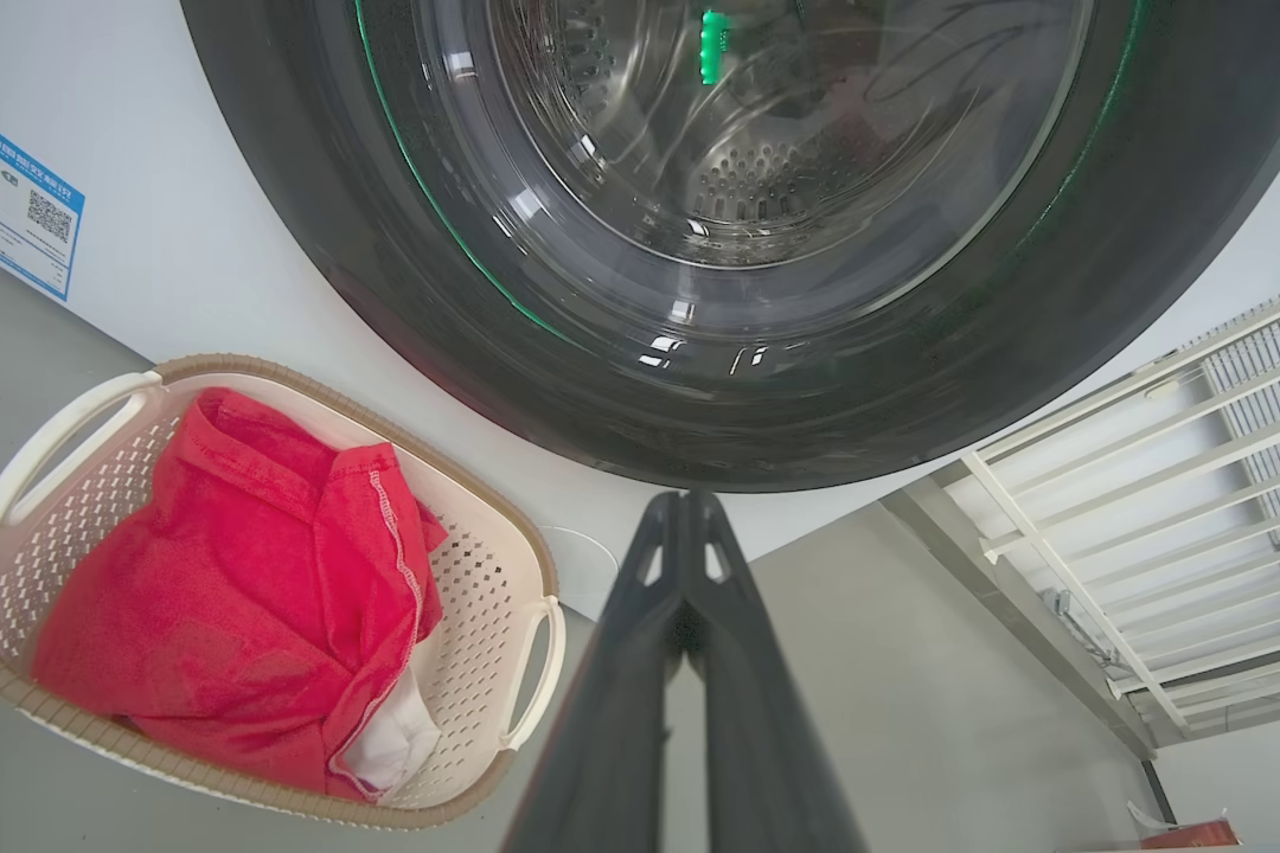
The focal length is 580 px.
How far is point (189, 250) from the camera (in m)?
0.360
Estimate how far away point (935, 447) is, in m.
0.351
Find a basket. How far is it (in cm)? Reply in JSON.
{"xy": [504, 569], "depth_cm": 45.9}
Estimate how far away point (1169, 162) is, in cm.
24.6
